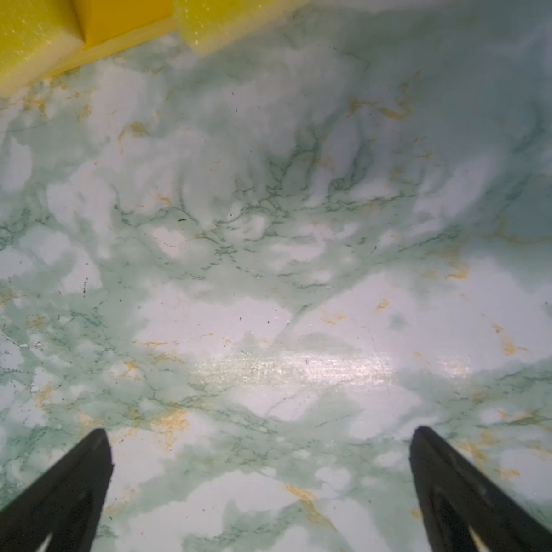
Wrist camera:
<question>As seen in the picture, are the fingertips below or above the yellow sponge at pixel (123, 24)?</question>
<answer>below</answer>
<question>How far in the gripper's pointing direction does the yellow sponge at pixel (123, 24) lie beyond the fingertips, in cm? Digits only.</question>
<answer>13.9</answer>
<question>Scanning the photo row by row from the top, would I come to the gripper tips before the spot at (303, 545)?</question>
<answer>yes</answer>
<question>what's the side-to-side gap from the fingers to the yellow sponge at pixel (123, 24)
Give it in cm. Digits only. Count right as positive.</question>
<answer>-7.0</answer>
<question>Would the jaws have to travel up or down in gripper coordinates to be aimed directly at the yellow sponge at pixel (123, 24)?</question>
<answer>up</answer>
